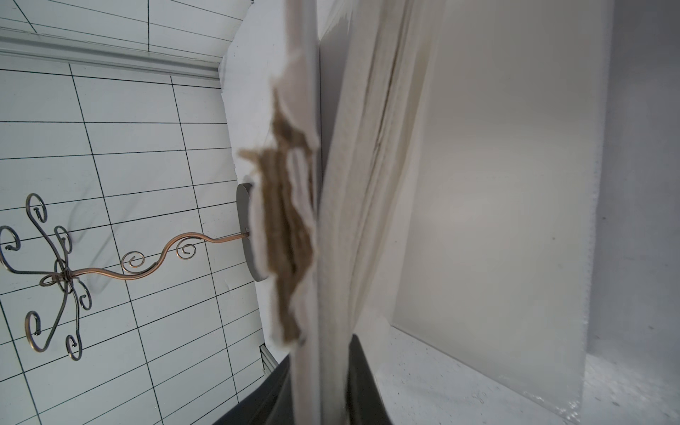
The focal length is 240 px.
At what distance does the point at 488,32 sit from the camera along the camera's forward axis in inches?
5.67

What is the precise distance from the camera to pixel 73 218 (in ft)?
1.56

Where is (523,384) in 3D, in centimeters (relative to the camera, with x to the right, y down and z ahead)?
(13.5, 11.2, 16.6)

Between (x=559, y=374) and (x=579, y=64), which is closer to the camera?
(x=579, y=64)

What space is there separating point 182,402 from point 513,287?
767 millimetres

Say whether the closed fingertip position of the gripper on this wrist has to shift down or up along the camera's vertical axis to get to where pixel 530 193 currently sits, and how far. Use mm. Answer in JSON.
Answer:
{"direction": "up", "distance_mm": 61}

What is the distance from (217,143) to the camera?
620 mm

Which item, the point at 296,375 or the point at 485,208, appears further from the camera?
the point at 485,208

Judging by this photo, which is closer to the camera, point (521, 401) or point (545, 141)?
point (545, 141)

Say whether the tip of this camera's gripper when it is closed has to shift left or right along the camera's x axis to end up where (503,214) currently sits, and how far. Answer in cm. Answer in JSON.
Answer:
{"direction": "right", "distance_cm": 11.2}

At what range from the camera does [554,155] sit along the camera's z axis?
0.13 m

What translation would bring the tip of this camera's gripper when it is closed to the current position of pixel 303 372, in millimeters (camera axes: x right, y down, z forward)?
(-9, -5, -23)

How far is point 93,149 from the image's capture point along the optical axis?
488 millimetres

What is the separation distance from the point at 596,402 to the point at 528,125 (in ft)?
0.50

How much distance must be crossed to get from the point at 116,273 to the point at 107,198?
0.15 metres

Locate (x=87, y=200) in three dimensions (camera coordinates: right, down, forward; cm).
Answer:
(-49.5, -2.1, 48.6)

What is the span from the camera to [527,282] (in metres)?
0.15

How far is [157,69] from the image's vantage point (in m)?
0.54

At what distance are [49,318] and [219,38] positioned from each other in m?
0.61

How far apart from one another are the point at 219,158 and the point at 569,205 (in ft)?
2.17

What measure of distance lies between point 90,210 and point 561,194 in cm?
71.5

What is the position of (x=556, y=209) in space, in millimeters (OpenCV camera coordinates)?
(128, -1, 134)

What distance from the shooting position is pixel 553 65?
0.407 ft

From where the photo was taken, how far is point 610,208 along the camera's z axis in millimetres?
118

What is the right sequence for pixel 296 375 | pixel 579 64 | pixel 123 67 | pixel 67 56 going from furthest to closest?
pixel 123 67 → pixel 67 56 → pixel 579 64 → pixel 296 375

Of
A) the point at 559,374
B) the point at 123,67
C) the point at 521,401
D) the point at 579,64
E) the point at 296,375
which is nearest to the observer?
the point at 296,375

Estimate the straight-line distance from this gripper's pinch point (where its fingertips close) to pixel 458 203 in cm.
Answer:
13.7
